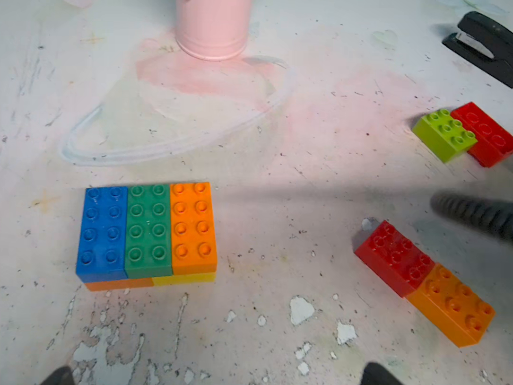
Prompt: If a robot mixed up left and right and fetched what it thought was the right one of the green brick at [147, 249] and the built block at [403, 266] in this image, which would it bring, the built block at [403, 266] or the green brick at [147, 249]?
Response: the green brick

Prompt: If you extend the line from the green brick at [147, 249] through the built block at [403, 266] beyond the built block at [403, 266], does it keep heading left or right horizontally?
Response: right

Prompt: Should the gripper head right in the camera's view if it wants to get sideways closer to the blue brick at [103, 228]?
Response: no

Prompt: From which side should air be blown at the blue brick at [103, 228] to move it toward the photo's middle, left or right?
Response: left

